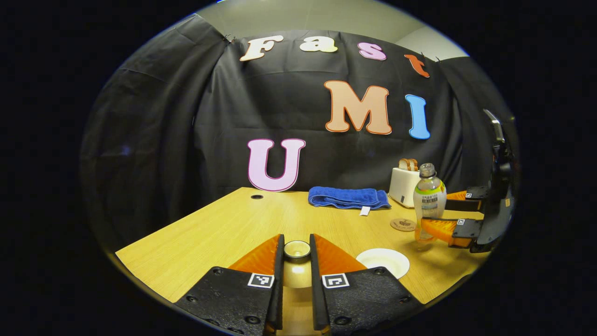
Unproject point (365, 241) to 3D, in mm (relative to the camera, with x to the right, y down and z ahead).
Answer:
(151, 179, 282)

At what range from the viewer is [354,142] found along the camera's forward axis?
26.05 inches

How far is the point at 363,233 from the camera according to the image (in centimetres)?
32.0

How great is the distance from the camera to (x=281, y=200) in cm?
59.2

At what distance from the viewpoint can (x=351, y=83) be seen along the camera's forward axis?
610 mm

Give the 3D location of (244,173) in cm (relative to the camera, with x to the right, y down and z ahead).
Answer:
(-28.6, 0.8, 74.9)

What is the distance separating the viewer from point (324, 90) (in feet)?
2.065

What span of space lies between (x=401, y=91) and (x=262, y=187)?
98.0 cm

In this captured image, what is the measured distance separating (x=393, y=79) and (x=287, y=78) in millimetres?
614

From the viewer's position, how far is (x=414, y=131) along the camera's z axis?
58.6 centimetres

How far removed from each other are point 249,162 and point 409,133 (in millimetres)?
851

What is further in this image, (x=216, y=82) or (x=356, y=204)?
(x=216, y=82)

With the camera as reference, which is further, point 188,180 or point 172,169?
point 188,180

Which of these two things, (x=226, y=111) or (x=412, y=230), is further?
(x=226, y=111)

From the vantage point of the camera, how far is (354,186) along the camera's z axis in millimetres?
701

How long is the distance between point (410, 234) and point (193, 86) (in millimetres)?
1121

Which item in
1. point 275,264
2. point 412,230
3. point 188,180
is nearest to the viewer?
point 275,264

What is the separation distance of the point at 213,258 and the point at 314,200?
41.5 centimetres

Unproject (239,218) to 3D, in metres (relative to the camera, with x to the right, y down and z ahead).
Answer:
(-0.175, 0.153, 0.394)

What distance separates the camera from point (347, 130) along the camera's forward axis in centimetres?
65.5

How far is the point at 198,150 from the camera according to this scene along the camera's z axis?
25.68 inches

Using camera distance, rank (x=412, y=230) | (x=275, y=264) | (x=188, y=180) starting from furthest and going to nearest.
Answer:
(x=188, y=180) → (x=412, y=230) → (x=275, y=264)

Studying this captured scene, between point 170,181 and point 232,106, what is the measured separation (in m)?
0.549
